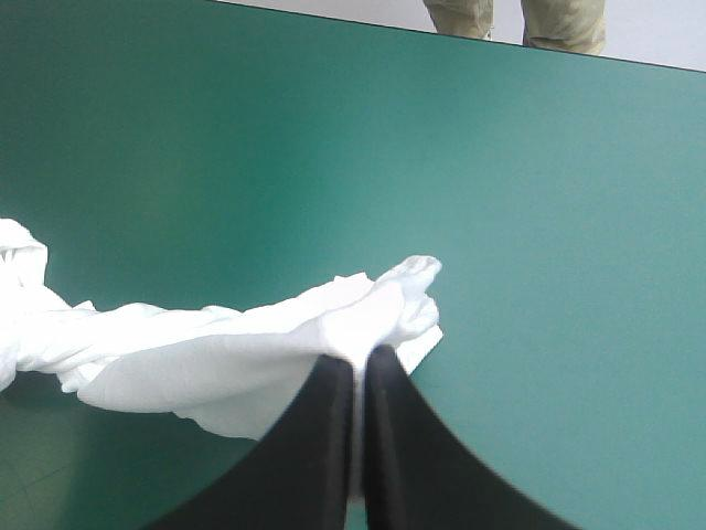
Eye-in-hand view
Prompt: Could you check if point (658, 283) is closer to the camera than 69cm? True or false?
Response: True

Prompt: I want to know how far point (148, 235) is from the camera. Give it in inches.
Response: About 19in

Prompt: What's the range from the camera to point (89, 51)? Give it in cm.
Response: About 57cm

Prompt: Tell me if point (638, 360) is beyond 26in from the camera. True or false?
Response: False

